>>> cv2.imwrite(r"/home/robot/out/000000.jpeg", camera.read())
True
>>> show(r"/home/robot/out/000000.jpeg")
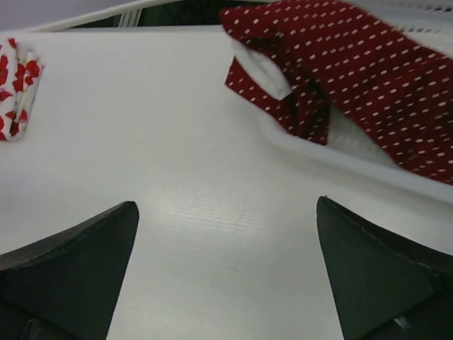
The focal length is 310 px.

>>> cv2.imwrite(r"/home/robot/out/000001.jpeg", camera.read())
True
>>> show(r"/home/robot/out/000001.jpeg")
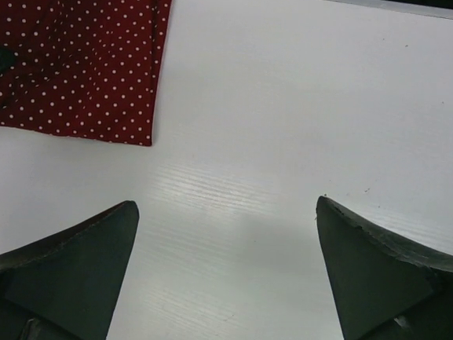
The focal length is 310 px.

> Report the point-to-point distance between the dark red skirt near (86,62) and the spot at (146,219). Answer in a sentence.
The 3D distance between the dark red skirt near (86,62) and the spot at (146,219) comes to 203 mm.
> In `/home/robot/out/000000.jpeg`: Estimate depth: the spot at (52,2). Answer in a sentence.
In camera coordinates, the spot at (52,2) has a depth of 581 mm.
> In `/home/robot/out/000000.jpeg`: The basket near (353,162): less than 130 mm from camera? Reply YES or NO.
NO
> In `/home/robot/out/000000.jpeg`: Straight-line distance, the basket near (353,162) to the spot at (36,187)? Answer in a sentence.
From the basket near (353,162) to the spot at (36,187) it is 481 mm.
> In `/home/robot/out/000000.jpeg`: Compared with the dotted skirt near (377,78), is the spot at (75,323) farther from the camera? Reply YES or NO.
NO
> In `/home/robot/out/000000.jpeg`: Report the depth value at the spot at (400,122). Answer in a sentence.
The picture puts the spot at (400,122) at a depth of 297 mm.
